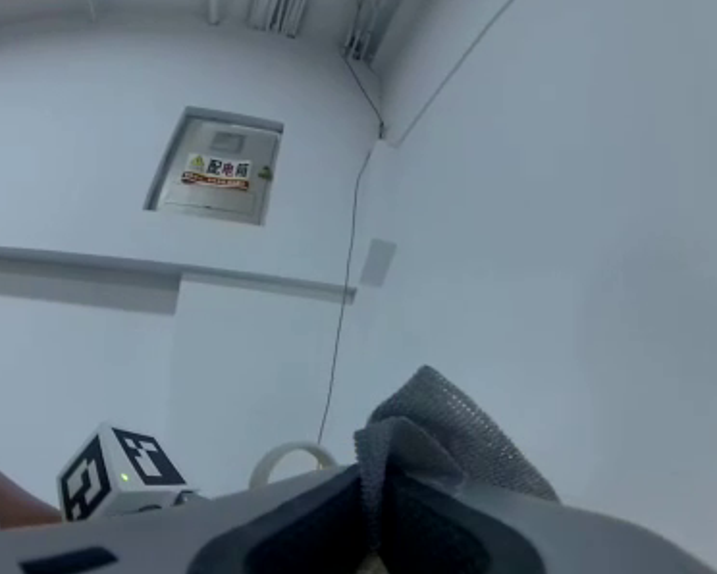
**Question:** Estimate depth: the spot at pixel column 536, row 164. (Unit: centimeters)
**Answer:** It's roughly 52.8 cm from the lens.

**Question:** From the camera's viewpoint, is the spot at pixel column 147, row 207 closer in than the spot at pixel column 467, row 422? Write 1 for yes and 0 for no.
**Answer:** 0

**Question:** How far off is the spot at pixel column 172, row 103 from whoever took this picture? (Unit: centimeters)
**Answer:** I'd estimate 112.3 cm.

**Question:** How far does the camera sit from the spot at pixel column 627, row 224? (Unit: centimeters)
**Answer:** Looks like 34.0 cm.

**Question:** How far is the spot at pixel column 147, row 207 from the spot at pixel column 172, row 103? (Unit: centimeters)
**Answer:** They're about 55.8 cm apart.

